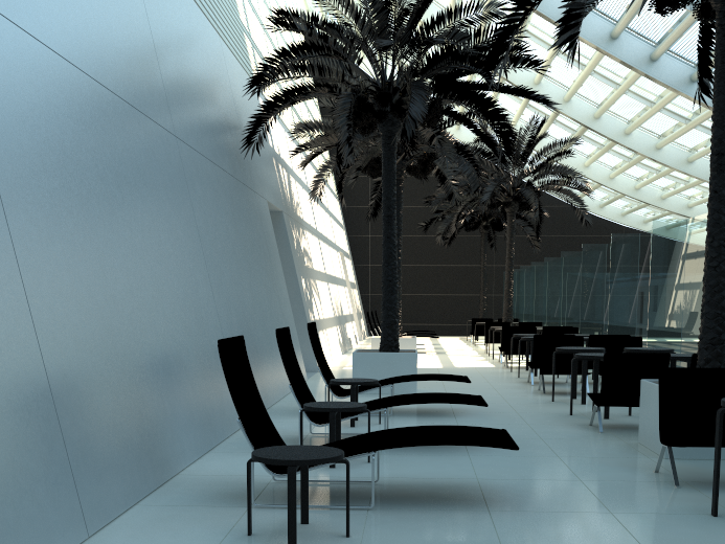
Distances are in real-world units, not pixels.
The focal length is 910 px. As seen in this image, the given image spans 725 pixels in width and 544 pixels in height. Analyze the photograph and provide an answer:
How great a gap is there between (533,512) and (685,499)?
1254 millimetres

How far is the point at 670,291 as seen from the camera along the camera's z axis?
13766mm

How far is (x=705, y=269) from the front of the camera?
876cm

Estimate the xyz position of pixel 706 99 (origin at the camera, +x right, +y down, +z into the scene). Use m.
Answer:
(7.31, -3.58, 20.24)

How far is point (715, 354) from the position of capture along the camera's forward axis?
8.58 meters

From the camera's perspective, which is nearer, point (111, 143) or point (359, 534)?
point (359, 534)

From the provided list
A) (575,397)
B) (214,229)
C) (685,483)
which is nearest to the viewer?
(685,483)

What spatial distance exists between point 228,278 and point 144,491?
5.22 metres

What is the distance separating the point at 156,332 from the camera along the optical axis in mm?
7742

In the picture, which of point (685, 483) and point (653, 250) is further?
point (653, 250)

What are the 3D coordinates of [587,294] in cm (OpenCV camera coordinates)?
(475, 49, 1944)

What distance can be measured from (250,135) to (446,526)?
968cm

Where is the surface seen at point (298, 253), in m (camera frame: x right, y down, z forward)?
(-1.36, -0.36, 19.72)

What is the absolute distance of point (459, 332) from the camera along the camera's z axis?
128 ft

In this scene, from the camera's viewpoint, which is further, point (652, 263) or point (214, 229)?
point (652, 263)

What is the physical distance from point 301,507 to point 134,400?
179cm

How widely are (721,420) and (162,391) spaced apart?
14.1ft

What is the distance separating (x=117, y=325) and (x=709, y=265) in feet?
17.8

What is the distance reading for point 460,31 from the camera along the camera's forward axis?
13.0 meters

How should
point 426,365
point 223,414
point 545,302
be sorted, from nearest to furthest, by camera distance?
point 223,414 < point 426,365 < point 545,302

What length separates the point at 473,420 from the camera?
10899 mm

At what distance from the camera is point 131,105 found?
883 centimetres

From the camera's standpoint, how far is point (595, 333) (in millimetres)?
19398
